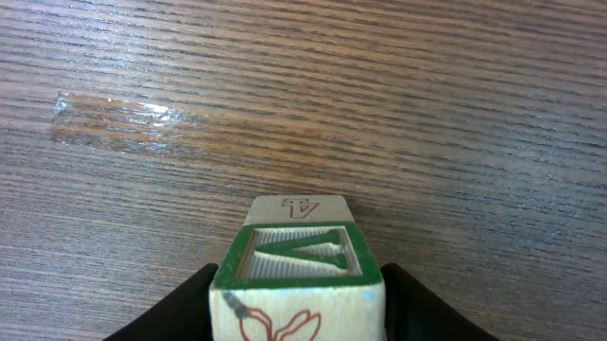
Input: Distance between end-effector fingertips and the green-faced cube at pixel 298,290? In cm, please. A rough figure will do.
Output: 3 cm.
